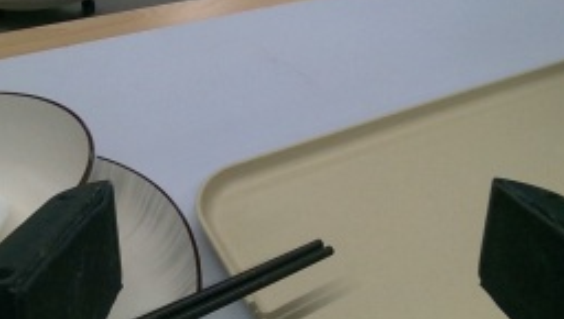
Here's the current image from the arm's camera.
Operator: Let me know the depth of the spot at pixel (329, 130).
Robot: Approximately 335 mm
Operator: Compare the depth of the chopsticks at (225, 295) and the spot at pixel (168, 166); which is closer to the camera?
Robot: The chopsticks at (225, 295)
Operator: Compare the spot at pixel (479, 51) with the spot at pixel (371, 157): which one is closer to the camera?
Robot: The spot at pixel (371, 157)
